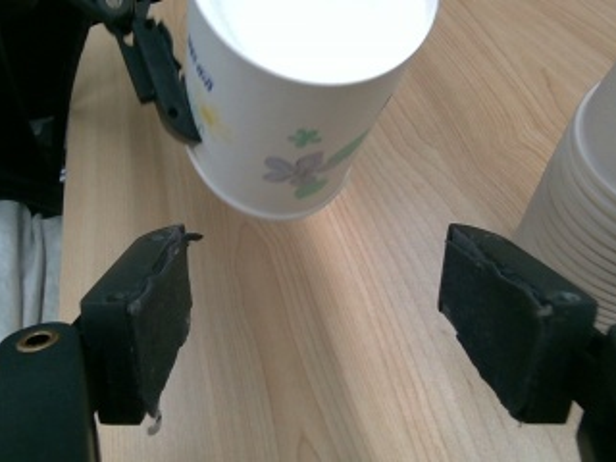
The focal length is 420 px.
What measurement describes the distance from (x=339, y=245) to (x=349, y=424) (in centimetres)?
9.5

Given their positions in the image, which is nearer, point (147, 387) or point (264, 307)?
point (147, 387)

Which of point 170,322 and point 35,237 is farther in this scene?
point 35,237

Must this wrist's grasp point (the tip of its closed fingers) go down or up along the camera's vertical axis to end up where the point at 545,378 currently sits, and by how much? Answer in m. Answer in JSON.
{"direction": "down", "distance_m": 0.018}

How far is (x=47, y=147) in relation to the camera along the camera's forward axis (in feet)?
1.200

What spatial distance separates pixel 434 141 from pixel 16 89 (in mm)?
350

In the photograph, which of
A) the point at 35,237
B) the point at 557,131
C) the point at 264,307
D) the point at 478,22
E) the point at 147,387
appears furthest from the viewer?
the point at 478,22

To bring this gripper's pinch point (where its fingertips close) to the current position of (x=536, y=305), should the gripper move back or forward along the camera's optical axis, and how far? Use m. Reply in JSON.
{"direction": "back", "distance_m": 0.043}

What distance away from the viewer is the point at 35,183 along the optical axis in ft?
1.087

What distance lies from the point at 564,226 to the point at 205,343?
0.570ft

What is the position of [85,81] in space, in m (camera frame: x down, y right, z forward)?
(-0.140, -0.209, 0.379)

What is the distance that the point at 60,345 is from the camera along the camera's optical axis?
6.2 centimetres

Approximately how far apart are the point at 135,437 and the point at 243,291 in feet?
0.299

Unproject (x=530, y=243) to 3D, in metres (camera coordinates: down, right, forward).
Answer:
(0.005, 0.091, 0.178)

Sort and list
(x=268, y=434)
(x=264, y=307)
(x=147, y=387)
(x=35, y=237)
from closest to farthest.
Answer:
(x=147, y=387) < (x=268, y=434) < (x=264, y=307) < (x=35, y=237)

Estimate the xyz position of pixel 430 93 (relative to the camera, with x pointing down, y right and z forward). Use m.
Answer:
(-0.097, 0.085, 0.298)

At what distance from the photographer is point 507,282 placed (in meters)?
0.076

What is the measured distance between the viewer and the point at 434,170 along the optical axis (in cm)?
26.2

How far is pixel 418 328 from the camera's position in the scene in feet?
0.694

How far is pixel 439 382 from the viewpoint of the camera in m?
0.197

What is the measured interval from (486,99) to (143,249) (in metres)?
0.270

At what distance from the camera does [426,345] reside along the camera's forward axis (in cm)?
20.6

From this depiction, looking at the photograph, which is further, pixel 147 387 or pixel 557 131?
pixel 557 131

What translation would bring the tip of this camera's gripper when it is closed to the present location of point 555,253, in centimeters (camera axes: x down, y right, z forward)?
(0.2, 8.9, 4.7)

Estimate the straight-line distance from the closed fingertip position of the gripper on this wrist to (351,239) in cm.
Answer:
13.3

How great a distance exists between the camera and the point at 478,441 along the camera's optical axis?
0.596 feet

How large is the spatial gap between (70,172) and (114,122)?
0.057 meters
